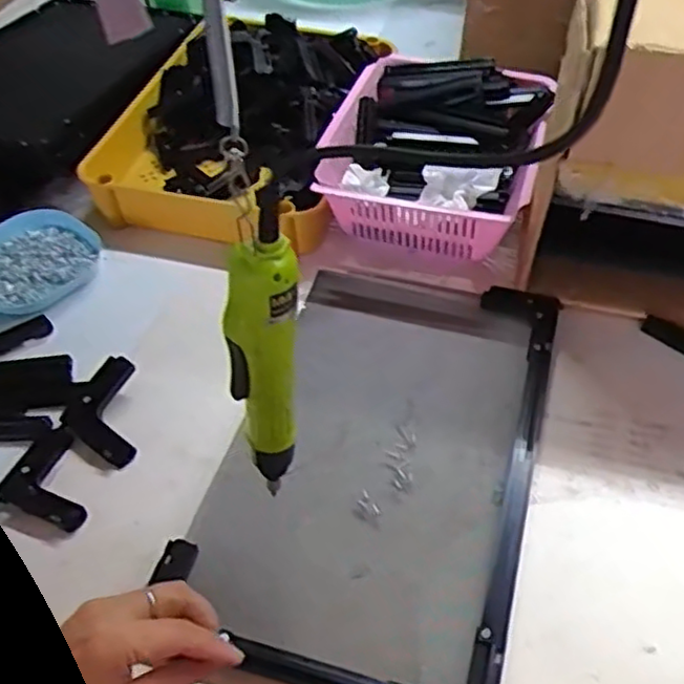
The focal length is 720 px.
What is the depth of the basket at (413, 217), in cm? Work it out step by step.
Opposite edges: (318, 141), (532, 189)
Actual size ~ 24.3 cm
Size in pixels = sqrt((532 - 318)**2 + (189 - 141)**2) = 219 px
Distance = focal length * actual size / size in pixels = 720 * 24.3 / 219 = 79.9 cm
